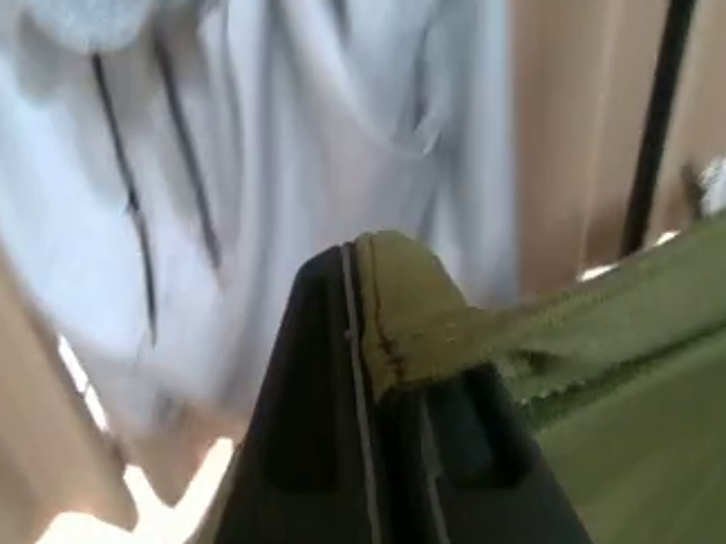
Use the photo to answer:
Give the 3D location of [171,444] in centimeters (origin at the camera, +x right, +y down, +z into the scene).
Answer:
(-26.5, 23.8, 98.4)

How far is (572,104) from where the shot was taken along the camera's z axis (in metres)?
0.938

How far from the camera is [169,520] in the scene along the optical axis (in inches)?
40.58

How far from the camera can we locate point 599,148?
99.7 cm

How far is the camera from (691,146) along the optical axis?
110.5 cm

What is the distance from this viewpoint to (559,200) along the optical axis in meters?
1.019

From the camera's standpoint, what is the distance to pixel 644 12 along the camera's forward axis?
2.989 feet

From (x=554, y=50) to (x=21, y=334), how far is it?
0.685 metres

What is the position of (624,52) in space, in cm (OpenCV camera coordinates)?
(31.8, -27.0, 93.0)

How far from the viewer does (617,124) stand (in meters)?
0.985

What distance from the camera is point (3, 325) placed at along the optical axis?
2.434 ft

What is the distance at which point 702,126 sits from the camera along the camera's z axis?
1.086 m

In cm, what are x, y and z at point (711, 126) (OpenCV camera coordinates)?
(50.0, -21.0, 109.7)
